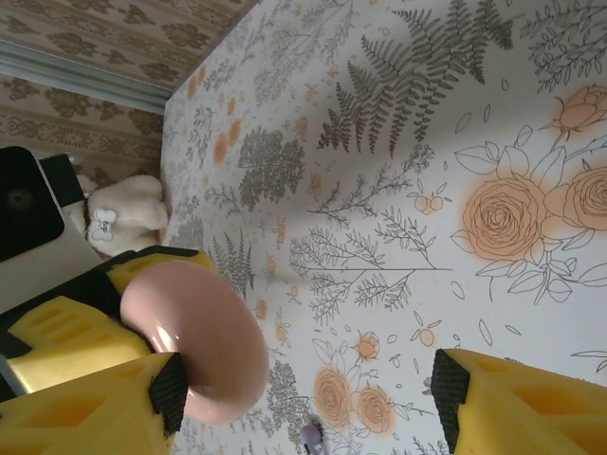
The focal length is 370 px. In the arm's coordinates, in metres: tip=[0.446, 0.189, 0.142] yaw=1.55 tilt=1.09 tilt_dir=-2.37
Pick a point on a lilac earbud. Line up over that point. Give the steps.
Lilac earbud: at (310, 435)
Going straight down, the gripper lands at: (532, 340)
Error right in the image ≈ -0.159 m
Error up in the image ≈ -0.072 m
Image right, in the arm's axes = (cos(yaw), sin(yaw)) = (cos(1.55), sin(1.55)) = (0.021, 1.000)
Image up, in the arm's axes = (-sin(yaw), cos(yaw)) = (-1.000, 0.021)
Move = error right · image right + error up · image up = -0.159 · (0.021, 1.000) + (-0.072) · (-1.000, 0.021) = (0.069, -0.161) m
Goal = tip + move = (0.446, 0.189) + (0.069, -0.161) = (0.515, 0.028) m
Distance to move = √(0.069² + (-0.161)²) = 0.175 m
Lined up before moving (within 0.02 m)? 0.175 ≥ 0.02, so no
